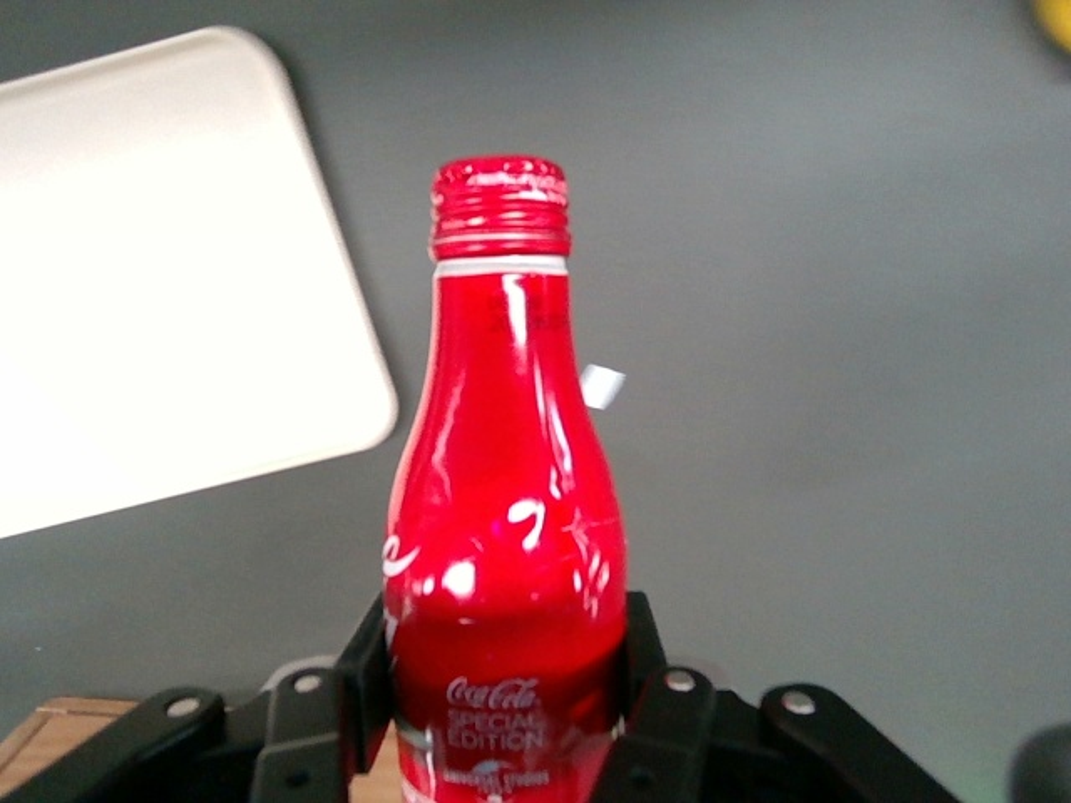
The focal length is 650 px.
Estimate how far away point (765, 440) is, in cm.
46.4
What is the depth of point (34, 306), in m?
0.411
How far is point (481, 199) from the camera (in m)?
0.117
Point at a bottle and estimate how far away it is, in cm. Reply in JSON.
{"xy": [504, 551], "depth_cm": 11.3}
